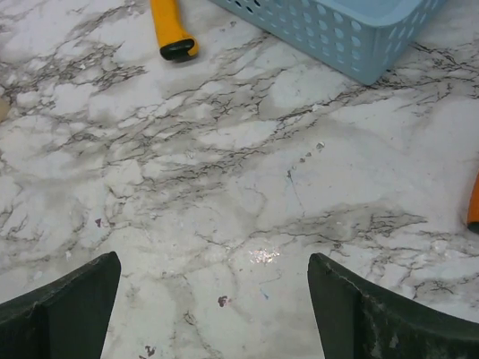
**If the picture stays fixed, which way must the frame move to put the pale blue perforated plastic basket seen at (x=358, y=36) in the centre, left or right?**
right

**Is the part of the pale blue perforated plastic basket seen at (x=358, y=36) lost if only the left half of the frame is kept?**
yes

